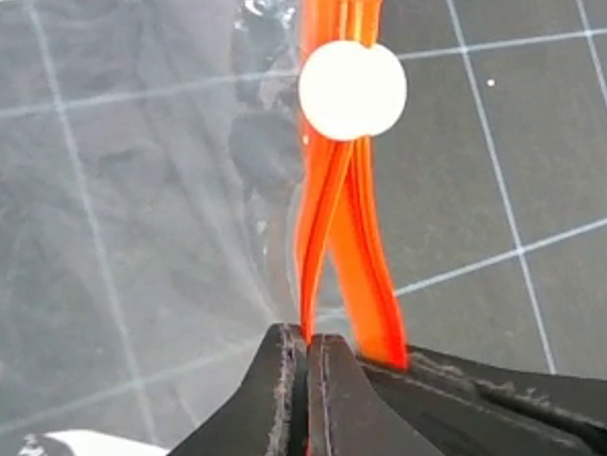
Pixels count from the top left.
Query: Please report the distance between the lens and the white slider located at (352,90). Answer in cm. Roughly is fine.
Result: 12cm
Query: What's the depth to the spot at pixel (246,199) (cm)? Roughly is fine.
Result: 34cm
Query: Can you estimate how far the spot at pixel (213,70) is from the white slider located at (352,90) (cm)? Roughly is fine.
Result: 23cm
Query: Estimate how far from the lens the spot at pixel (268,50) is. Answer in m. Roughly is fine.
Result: 0.36m
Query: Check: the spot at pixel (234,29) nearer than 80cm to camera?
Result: Yes
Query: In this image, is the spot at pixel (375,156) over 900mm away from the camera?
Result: No
